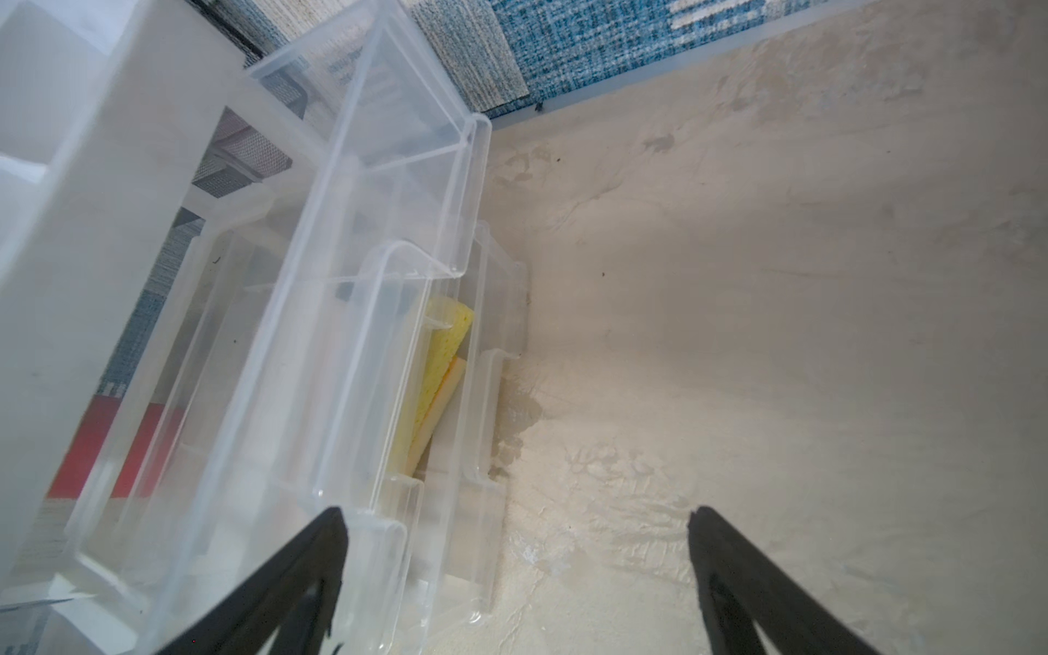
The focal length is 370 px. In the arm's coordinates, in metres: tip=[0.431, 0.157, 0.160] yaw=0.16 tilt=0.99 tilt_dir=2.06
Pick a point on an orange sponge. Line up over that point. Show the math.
Orange sponge: at (448, 391)
Going straight down, the gripper lands at: (632, 525)
Gap right in the picture ≈ -0.126 m
Gap up in the picture ≈ 0.084 m
Picture right, in the arm's axes = (cos(yaw), sin(yaw)) = (cos(0.16), sin(0.16)) = (0.987, 0.159)
Picture up, in the arm's axes = (-sin(yaw), cos(yaw)) = (-0.159, 0.987)
Move = gap right × picture right + gap up × picture up = -0.126 × (0.987, 0.159) + 0.084 × (-0.159, 0.987) = (-0.138, 0.063) m
Target = tip + move = (0.431, 0.157) + (-0.138, 0.063) = (0.293, 0.220) m
Length of the move = √((-0.138)² + 0.063²) = 0.152 m
Already lined up (within 0.02 m)? 0.152 ≥ 0.02, so no
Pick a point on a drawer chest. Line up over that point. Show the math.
Drawer chest: at (85, 197)
Going straight down, the gripper lands at: (632, 525)
Gap right in the picture ≈ -0.111 m
Gap up in the picture ≈ 0.085 m
Picture right, in the arm's axes = (cos(yaw), sin(yaw)) = (cos(0.16), sin(0.16)) = (0.987, 0.159)
Picture up, in the arm's axes = (-sin(yaw), cos(yaw)) = (-0.159, 0.987)
Move = gap right × picture right + gap up × picture up = -0.111 × (0.987, 0.159) + 0.085 × (-0.159, 0.987) = (-0.123, 0.066) m
Target = tip + move = (0.431, 0.157) + (-0.123, 0.066) = (0.308, 0.223) m
Length of the move = √((-0.123)² + 0.066²) = 0.140 m
Already lined up (within 0.02 m)? 0.140 ≥ 0.02, so no
